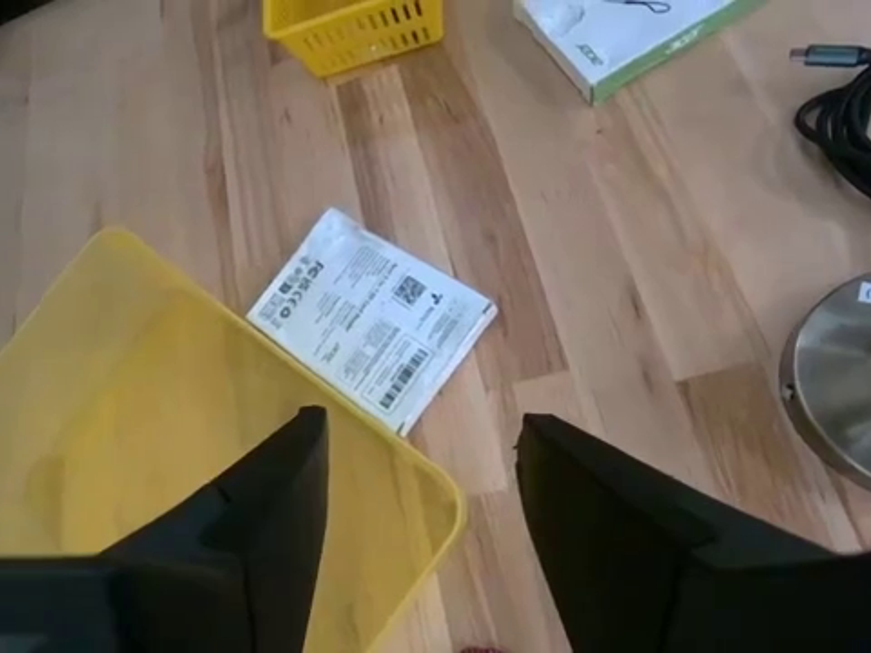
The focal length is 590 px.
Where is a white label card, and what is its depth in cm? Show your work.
Location: (371, 327)
Opposite edges: (323, 380), (412, 257)
Apparent size = sqrt((412 - 323)^2 + (380 - 257)^2) = 152 px
True size: about 8.4 cm
Depth = focal length * true size / apparent size = 590 * 8.4 / 152 = 32.6 cm
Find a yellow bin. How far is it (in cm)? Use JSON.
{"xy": [147, 452], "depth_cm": 35.6}
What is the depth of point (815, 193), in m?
0.29
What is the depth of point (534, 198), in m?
0.33
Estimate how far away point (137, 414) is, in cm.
36.6
